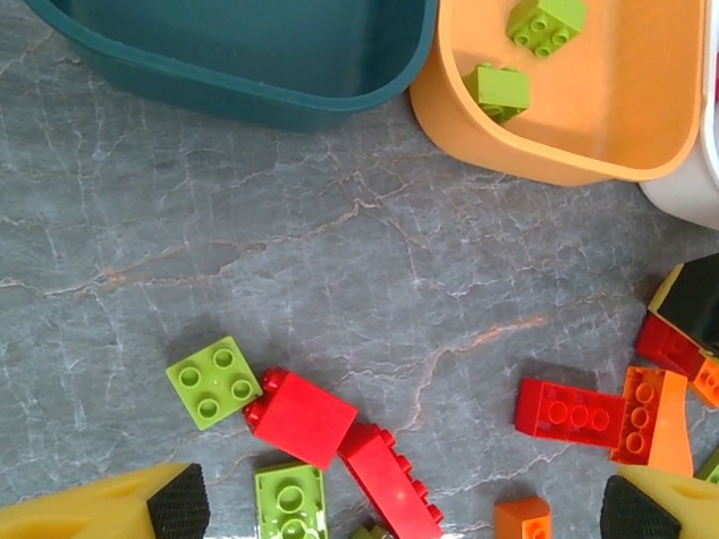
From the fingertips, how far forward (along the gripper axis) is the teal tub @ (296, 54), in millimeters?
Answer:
225 mm
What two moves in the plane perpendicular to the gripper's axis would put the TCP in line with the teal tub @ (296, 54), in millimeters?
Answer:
57 mm to the left and 68 mm up
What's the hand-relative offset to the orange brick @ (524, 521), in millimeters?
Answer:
65 mm to the right, 158 mm down and 130 mm forward
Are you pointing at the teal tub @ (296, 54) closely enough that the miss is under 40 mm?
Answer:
nope
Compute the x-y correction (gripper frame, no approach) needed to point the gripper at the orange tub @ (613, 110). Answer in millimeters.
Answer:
136 mm to the right and 35 mm up
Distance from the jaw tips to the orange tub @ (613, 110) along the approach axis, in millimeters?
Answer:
292 mm
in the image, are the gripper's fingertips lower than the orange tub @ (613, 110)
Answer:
yep
